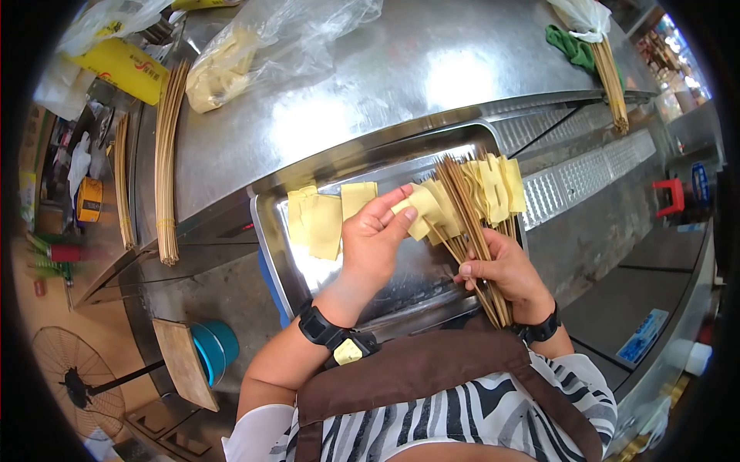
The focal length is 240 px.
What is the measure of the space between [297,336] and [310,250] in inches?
5.37

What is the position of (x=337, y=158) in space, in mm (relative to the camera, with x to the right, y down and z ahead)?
(-54, -101, 359)

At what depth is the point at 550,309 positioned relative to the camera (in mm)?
241

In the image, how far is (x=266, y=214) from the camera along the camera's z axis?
0.325 metres

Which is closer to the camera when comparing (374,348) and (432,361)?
(432,361)

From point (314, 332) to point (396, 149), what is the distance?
0.292 meters

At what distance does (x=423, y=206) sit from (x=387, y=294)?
17.1 centimetres

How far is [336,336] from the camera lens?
0.248 meters

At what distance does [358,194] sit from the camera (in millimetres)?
351

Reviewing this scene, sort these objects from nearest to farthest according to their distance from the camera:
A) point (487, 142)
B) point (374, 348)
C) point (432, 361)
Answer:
point (432, 361) < point (374, 348) < point (487, 142)

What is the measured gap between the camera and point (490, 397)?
0.502ft

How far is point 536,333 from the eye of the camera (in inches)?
9.77

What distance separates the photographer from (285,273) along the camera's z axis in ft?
1.090

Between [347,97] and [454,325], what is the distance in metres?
0.336

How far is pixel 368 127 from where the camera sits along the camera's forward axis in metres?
0.255

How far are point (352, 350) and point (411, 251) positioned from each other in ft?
0.606

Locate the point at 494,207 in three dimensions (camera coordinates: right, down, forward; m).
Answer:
(0.169, -0.022, 0.298)

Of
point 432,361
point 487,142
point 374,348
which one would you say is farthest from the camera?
point 487,142

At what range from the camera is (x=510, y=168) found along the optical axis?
30.2 centimetres

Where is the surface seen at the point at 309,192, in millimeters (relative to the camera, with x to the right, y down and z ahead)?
(-97, -47, 354)

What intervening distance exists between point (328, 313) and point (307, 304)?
0.031m
